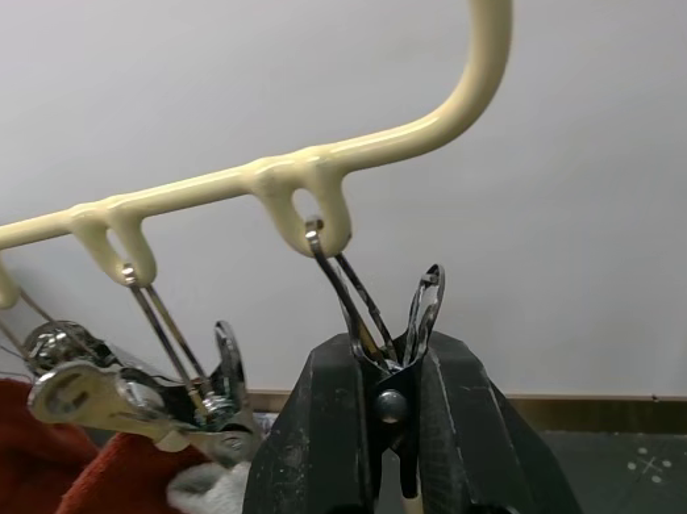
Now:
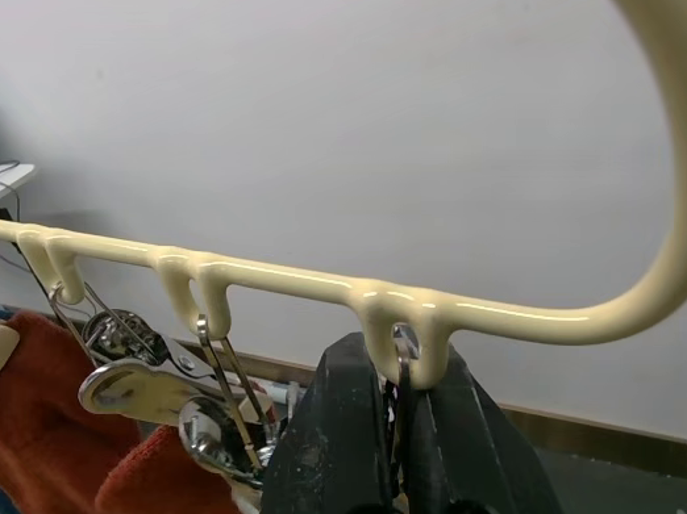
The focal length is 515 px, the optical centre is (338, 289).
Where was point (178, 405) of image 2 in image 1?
moved
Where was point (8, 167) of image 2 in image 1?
out of view
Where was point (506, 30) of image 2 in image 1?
[395, 42]
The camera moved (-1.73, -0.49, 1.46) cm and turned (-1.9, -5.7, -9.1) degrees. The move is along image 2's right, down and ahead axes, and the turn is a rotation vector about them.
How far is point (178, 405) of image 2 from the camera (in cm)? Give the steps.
Same point in image 1: it moved, so can't triangulate
Depth by eye ~ 11.5 cm
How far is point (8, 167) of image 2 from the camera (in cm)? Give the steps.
Same point in image 1: out of view, so can't triangulate
Depth by eye ~ 97.3 cm
